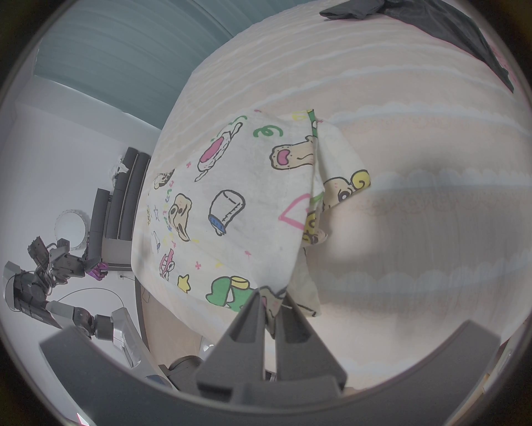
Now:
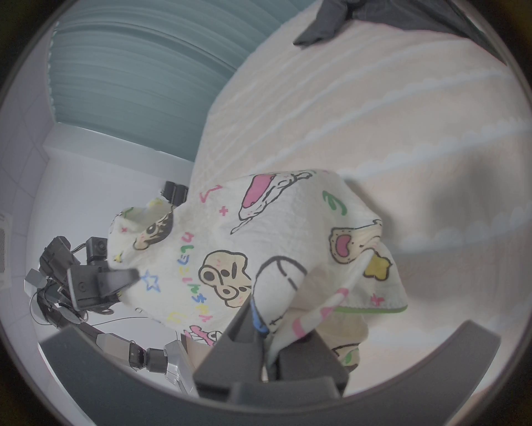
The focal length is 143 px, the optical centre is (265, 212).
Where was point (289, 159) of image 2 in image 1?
[324, 89]
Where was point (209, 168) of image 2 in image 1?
[188, 117]
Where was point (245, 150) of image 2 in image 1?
[250, 87]
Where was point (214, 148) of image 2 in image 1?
[197, 98]
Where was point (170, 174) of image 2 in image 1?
[134, 139]
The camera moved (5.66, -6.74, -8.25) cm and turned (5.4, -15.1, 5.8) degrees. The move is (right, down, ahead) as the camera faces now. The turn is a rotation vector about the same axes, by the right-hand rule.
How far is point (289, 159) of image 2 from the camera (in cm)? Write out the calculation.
Same point in image 1: (324, 89)
Lens distortion: too large to triangulate
Estimated depth ≈ 21.2 cm
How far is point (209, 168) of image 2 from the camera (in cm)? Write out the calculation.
Same point in image 1: (188, 117)
Lens distortion: too large to triangulate
Estimated depth ≈ 53.4 cm
